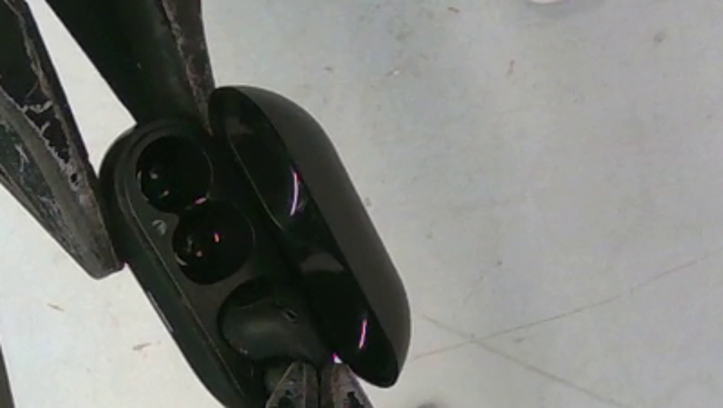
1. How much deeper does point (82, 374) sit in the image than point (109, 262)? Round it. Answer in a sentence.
My estimate is 0.17 m.
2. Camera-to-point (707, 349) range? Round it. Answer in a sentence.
I'd estimate 0.40 m.
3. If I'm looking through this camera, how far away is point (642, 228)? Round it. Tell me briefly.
Roughly 0.39 m from the viewpoint.
